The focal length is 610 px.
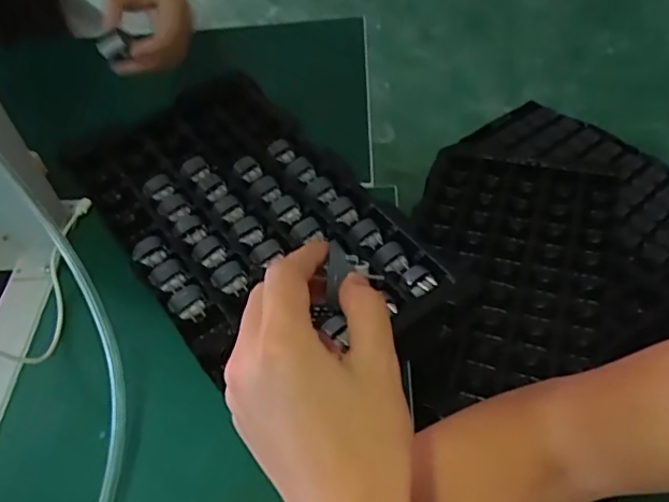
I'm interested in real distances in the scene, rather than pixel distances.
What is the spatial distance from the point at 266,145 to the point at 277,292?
1.138 feet

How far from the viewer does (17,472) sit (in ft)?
1.396

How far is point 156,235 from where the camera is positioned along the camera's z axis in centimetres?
51.2

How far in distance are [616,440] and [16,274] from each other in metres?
0.482

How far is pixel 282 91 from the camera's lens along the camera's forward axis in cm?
81.5

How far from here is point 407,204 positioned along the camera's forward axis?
61.14 inches

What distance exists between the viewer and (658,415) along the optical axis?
29.7cm

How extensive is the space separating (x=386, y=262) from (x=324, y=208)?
0.076m

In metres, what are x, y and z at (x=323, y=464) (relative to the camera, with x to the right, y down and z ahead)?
(-0.004, 0.086, 0.245)

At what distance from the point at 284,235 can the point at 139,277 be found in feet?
0.395

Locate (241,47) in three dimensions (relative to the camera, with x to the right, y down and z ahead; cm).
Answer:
(-12.1, -26.3, 79.4)

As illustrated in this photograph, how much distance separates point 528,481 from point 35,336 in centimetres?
38.5

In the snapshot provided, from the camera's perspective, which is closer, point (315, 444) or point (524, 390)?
point (315, 444)

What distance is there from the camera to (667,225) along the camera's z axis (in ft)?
2.319

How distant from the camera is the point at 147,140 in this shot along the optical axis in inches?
23.15

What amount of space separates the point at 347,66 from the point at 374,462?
60.6cm

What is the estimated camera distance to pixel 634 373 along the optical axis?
328 mm

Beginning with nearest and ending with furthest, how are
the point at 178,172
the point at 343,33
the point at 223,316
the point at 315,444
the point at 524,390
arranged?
the point at 315,444, the point at 524,390, the point at 223,316, the point at 178,172, the point at 343,33

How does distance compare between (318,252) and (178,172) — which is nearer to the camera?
(318,252)

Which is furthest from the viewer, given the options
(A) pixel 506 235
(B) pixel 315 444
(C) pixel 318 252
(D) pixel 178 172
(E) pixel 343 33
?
(E) pixel 343 33

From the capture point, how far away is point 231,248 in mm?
497

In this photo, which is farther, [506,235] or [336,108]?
[336,108]

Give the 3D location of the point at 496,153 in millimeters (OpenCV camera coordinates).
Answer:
(190, -114, 716)
